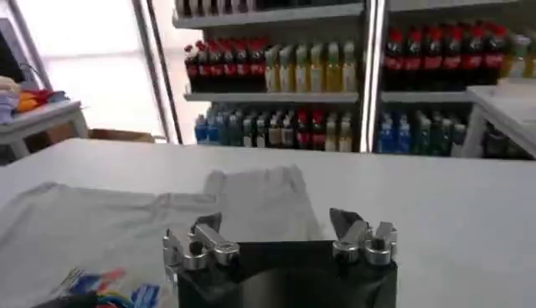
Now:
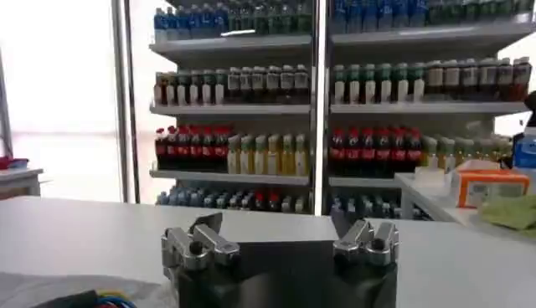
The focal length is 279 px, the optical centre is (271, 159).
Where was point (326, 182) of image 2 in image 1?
[378, 98]
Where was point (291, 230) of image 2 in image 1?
[362, 177]
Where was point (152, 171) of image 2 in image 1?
[185, 95]
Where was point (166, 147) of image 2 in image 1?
[197, 68]
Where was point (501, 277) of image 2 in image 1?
out of view
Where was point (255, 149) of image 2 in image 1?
[296, 64]
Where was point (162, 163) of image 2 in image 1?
[196, 85]
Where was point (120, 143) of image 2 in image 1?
[147, 61]
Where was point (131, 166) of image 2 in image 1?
[163, 87]
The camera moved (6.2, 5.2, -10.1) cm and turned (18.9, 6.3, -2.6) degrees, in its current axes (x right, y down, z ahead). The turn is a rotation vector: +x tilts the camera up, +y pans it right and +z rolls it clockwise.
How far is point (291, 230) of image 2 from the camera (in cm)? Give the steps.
Match in image 1: (362, 177)
Lens distortion: small
With the camera's turn undone = (362, 177) rotated by (-18.9, -6.3, 2.6) degrees = (332, 277)
Shift in y = 277 − 230 = 47 px
Pixels from centre = 277 − 159 = 118 px
Depth = (focal length × move down − pixels from centre × move ahead) ÷ shift = (279 × 5.2 − 118 × (-10.1)) ÷ 47 = (1450.8 − (-1191.8)) ÷ 47 = 2642.6 ÷ 47 = 56.2 cm
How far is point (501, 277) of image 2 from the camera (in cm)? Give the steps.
Match in image 1: out of view, so can't triangulate
Depth ≈ 40.8 cm
